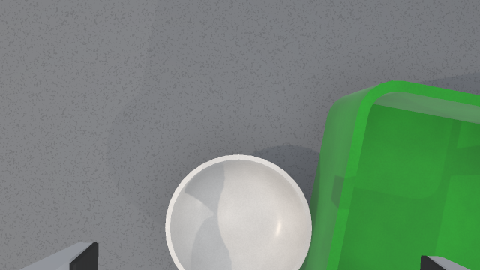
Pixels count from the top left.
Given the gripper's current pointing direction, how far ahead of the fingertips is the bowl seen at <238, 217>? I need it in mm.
~126 millimetres

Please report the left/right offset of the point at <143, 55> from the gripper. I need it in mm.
Left by 73 millimetres

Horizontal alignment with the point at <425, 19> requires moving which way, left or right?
Right

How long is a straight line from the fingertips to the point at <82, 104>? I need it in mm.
~187 millimetres

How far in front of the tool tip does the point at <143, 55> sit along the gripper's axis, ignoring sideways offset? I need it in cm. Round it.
~14 centimetres

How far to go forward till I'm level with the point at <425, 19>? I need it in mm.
~131 millimetres

